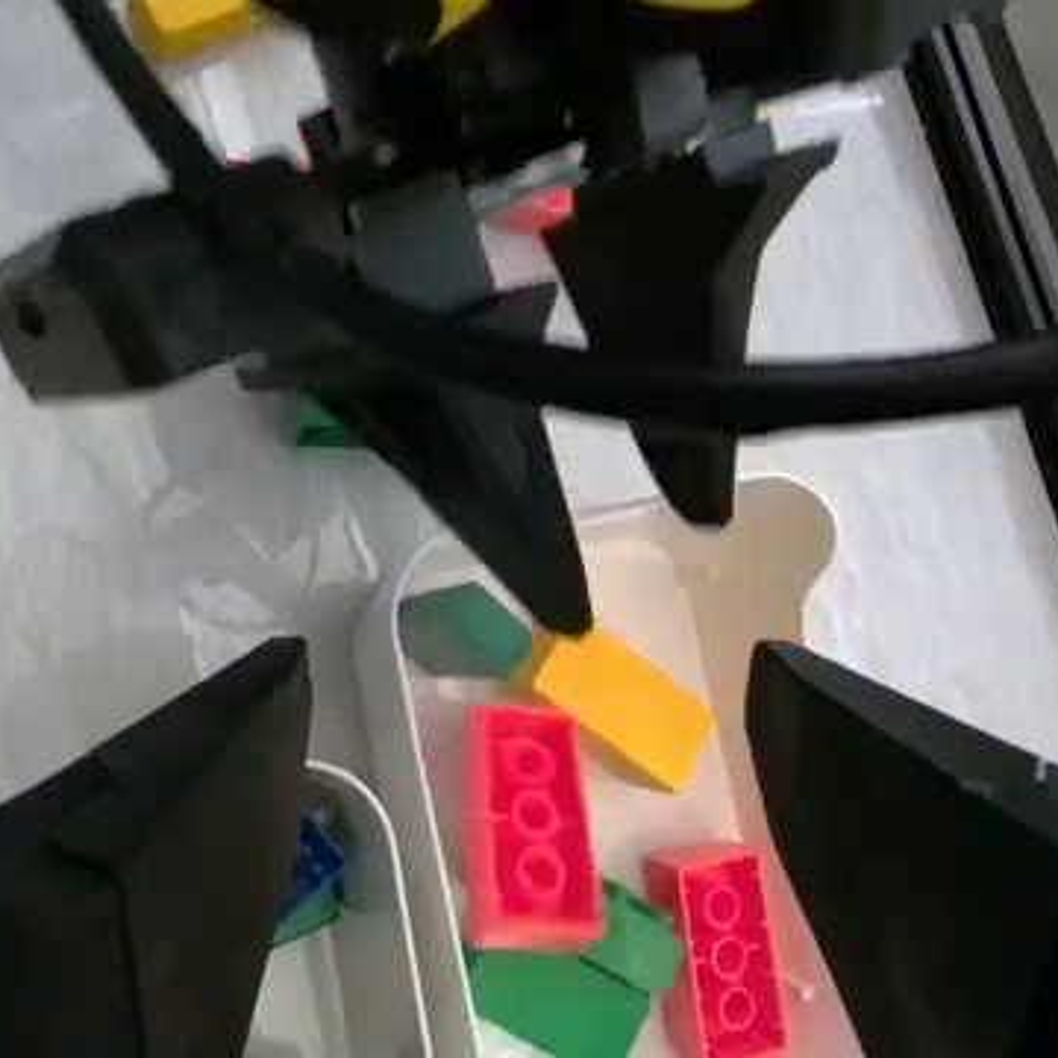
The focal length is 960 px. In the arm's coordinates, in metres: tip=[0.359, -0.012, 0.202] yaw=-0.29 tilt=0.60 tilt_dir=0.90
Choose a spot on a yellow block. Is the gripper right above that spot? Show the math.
Yellow block: at (598, 680)
Going straight down, the gripper lands at: (309, 707)
Offset right in the picture ≈ 0.087 m
Offset up in the picture ≈ 0.009 m
Picture right, in the arm's axes = (cos(yaw), sin(yaw)) = (cos(-0.29), sin(-0.29)) = (0.958, -0.286)
Picture up, in the arm's axes = (-sin(yaw), cos(yaw)) = (0.286, 0.958)
Move = offset right * picture right + offset up * picture up = 0.087 * (0.958, -0.286) + 0.009 * (0.286, 0.958) = (0.086, -0.016) m
New position = tip + move = (0.359, -0.012) + (0.086, -0.016) = (0.445, -0.028) m
Length of the move = sqrt(0.086^2 + (-0.016)^2) = 0.087 m
Lined up (within 0.02 m)? 0.087 >= 0.02, so no
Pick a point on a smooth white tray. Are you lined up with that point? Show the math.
Smooth white tray: at (703, 592)
Going straight down, the gripper lands at: (309, 707)
Offset right in the picture ≈ 0.138 m
Offset up in the picture ≈ 0.041 m
Picture right, in the arm's axes = (cos(yaw), sin(yaw)) = (cos(-0.29), sin(-0.29)) = (0.958, -0.286)
Picture up, in the arm's axes = (-sin(yaw), cos(yaw)) = (0.286, 0.958)
Move = offset right * picture right + offset up * picture up = 0.138 * (0.958, -0.286) + 0.041 * (0.286, 0.958) = (0.144, 0.000) m
New position = tip + move = (0.359, -0.012) + (0.144, 0.000) = (0.503, -0.012) m
Length of the move = sqrt(0.144^2 + 0.000^2) = 0.144 m
Lined up (within 0.02 m)? 0.144 >= 0.02, so no
